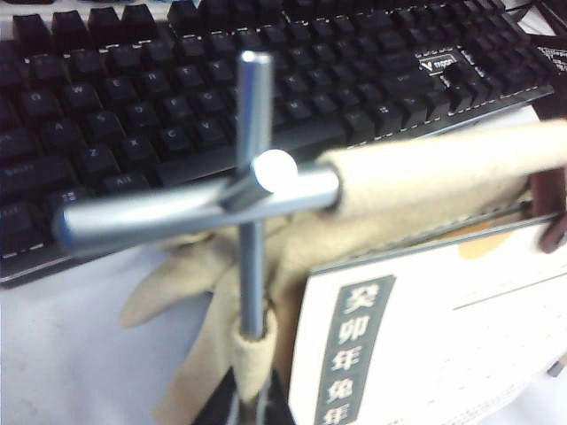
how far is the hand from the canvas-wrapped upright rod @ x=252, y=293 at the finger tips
1.2 in.
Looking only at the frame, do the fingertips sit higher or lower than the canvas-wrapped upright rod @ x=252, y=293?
Lower.
